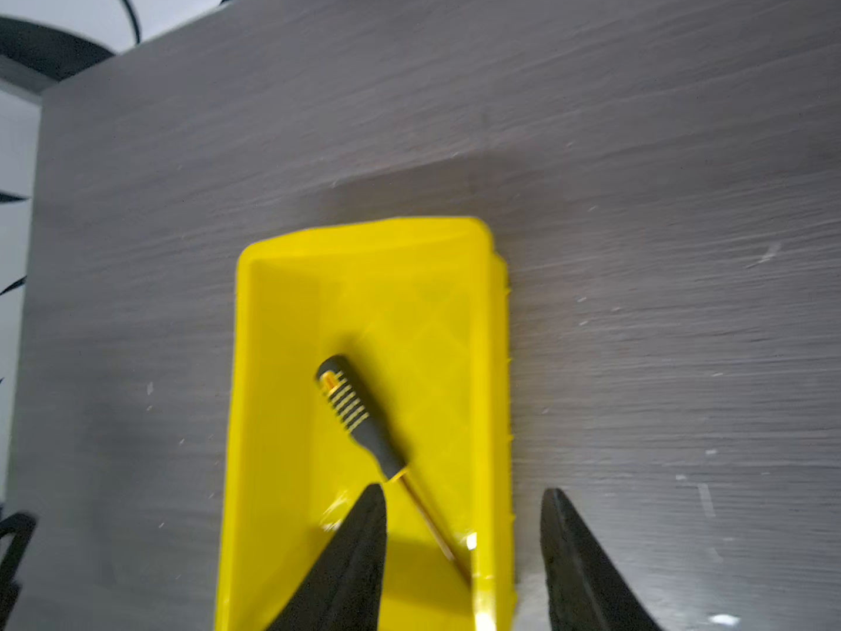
In the pointing direction, the distance still to close between the jaws and the screwdriver seen at (344, 389) is 0.155 m.
To grasp the screwdriver seen at (344, 389), the jaws have to slide left.
